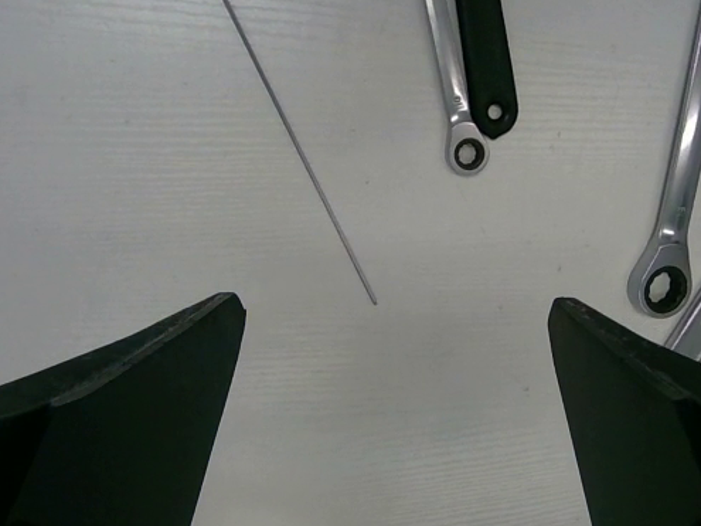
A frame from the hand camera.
<question>What forward distance along the gripper's axis separates the fingertips from the black-handled spanner at <475, 14> in metres? Answer in JSON.</question>
<answer>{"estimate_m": 0.170}</answer>
<question>What is the distance that the fingertips are from the thin rod driver at <276, 105> in metres? Answer in JSON.</question>
<answer>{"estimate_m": 0.152}</answer>
<question>How far is the black-handled spanner at <475, 14> laterally from where the fingertips are in metres? Answer in JSON. Use signs: + is right.</question>
<answer>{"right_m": 0.033}</answer>
